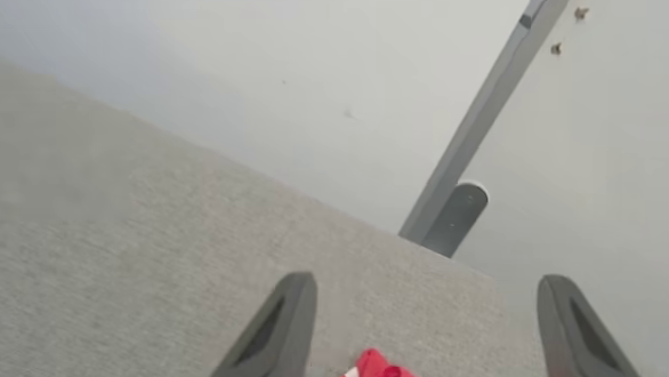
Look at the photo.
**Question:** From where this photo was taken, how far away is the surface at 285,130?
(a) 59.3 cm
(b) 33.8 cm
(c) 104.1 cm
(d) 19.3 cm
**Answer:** a

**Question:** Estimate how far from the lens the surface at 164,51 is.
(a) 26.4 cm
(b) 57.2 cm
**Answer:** b

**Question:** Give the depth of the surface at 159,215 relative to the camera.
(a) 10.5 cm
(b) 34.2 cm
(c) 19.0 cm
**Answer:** b

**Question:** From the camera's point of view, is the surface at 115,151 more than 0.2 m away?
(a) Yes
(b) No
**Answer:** a

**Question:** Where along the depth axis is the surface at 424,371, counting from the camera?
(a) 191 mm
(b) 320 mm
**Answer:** b

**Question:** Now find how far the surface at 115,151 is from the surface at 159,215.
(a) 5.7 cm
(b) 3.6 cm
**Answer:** a

